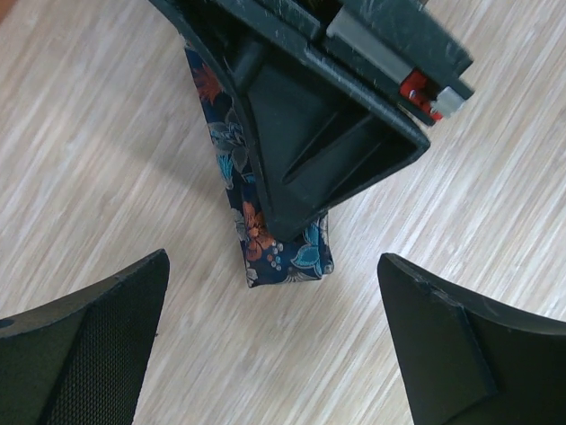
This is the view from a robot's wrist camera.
Operator: how far away is the point at (x=516, y=28) from the camera in this shot
Report lengths in inches.
Robot: 7.9 inches.
Operator: Is the point at (x=444, y=277) in front of the point at (x=115, y=304), as seen from the camera? (yes/no)
Robot: No.
Operator: Please estimate how far the point at (x=115, y=304) lies from the point at (x=472, y=380). Report lengths in inches.
Robot: 3.6 inches.
Operator: How far is the point at (x=148, y=340) away from the point at (x=444, y=277) (inches)?
Robot: 6.3 inches.
Operator: For the point at (x=472, y=380) and the point at (x=88, y=182), which is farther from the camera?
Robot: The point at (x=88, y=182).
Operator: I want to know how far the point at (x=528, y=167) is from the camera. Report lengths in inches.
Robot: 8.0 inches.
Operator: Camera-to-point at (x=148, y=340) range (inches)?
Robot: 4.8 inches.
